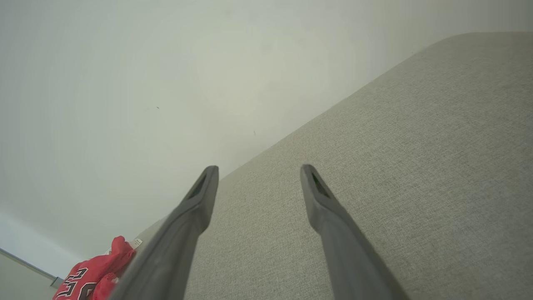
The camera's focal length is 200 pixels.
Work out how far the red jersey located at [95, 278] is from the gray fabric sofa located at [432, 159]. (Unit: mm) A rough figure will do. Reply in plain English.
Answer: The real-world distance between the red jersey located at [95, 278] and the gray fabric sofa located at [432, 159] is approximately 637 mm.
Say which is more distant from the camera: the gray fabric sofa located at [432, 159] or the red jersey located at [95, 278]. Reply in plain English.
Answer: As for the gray fabric sofa located at [432, 159] and the red jersey located at [95, 278], the farther away is the red jersey.
